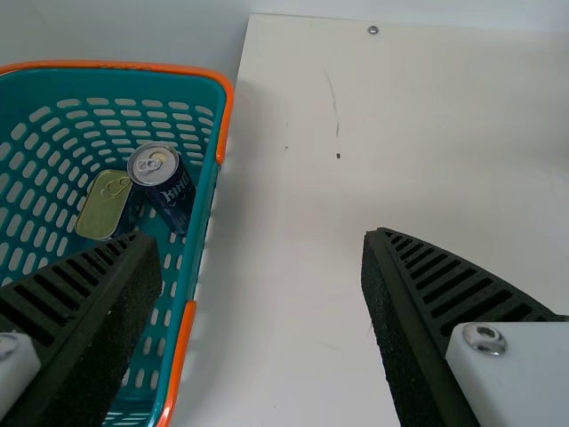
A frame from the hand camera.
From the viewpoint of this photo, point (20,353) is 0.063m away.
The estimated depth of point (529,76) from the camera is 0.431m.
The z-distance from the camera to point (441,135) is 0.395m.
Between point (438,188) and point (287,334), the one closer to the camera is point (287,334).
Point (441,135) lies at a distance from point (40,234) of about 0.493m.
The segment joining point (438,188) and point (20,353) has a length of 0.375m.
